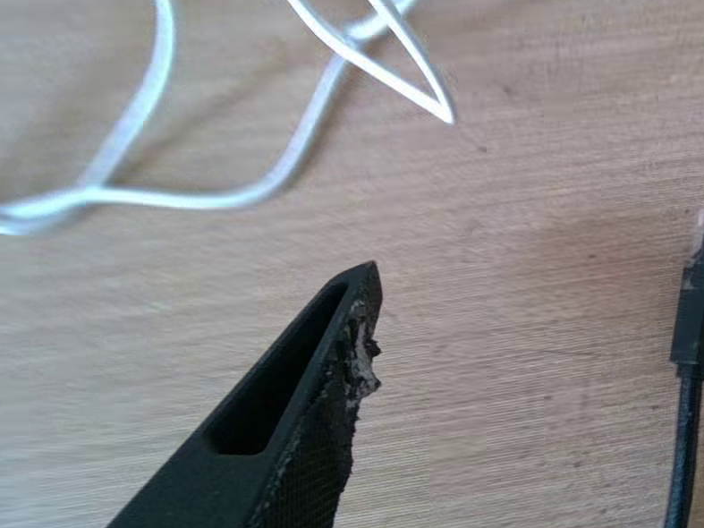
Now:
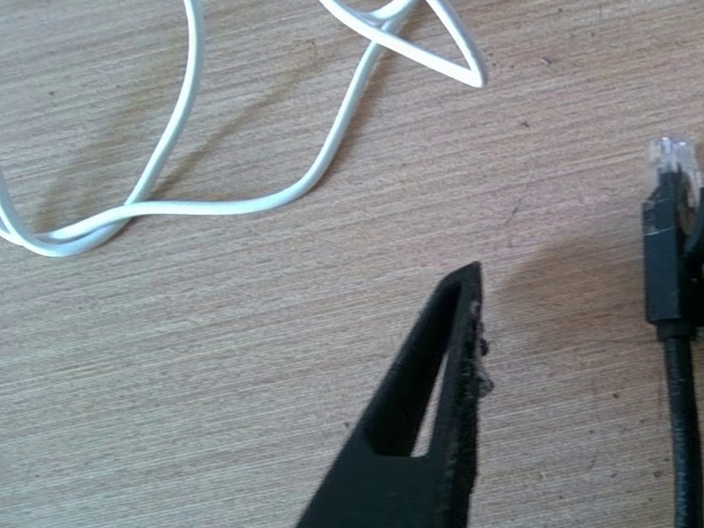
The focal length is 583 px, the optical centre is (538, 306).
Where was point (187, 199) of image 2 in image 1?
[152, 188]
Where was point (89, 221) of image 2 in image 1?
[47, 202]
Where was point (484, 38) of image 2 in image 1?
[450, 63]
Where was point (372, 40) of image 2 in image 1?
[342, 56]
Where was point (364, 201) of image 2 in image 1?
[331, 207]
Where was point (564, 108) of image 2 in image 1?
[520, 139]
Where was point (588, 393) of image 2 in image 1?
[526, 394]
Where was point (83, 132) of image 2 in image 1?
[36, 107]
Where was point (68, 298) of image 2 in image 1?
[24, 277]
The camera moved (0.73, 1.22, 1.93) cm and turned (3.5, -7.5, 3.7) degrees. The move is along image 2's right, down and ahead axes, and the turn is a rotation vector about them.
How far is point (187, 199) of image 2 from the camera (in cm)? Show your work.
Same point in image 1: (152, 188)
Lens distortion: small
Corrected for the turn = (152, 188) rotated by (-3.5, 7.5, -3.7) degrees = (251, 253)
Shift in x = 251 − 187 = 64 px
Pixels from centre = 251 − 538 = -287 px
Depth = (focal length × move right − pixels from centre × move ahead) / shift = (583 × 0.73 − (-287) × 1.93) / 64 = (425.59 − (-553.91)) / 64 = 979.5 / 64 = 15.3 cm
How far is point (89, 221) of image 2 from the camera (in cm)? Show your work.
Same point in image 1: (47, 202)
Lens distortion: small
Corrected for the turn = (47, 202) rotated by (-3.5, 7.5, -3.7) degrees = (164, 273)
Shift in x = 164 − 89 = 75 px
Pixels from centre = 164 − 538 = -374 px
Depth = (focal length × move right − pixels from centre × move ahead) / shift = (583 × 0.73 − (-374) × 1.93) / 75 = (425.59 − (-721.82)) / 75 = 1147.41 / 75 = 15.3 cm
